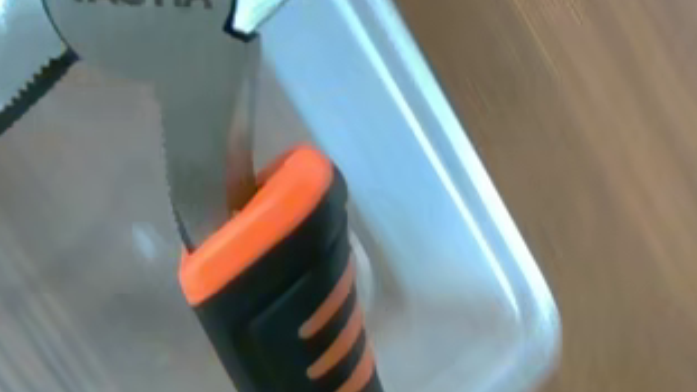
### Compute the depth of the spot at (444, 160) in camera coordinates. [m] Tell me briefly.
Maybe 0.331 m.

### Distance of the spot at (505, 263) relative to the spot at (225, 115) in m? Answer in a sentence.
The distance is about 0.282 m.

### Work out which of the spot at (308, 84) and the spot at (691, 247) is closer to the camera. Answer in a sentence.
The spot at (308, 84) is the nearer one.

### Please give distance of the spot at (691, 247) from the spot at (308, 84). [m] Tell me briefly.
Close to 0.213 m.

### I'm trying to figure out if the spot at (41, 305) or the spot at (422, 43) is closer to the camera. Which? Answer in a sentence.
The spot at (41, 305) is the nearer one.

### Looking at this photo, what's the depth of the spot at (225, 115) in m? Tell me briefly.
0.071 m.

### Does the spot at (505, 263) sit beyond the 0.2 m mark from the camera? True or false?
true

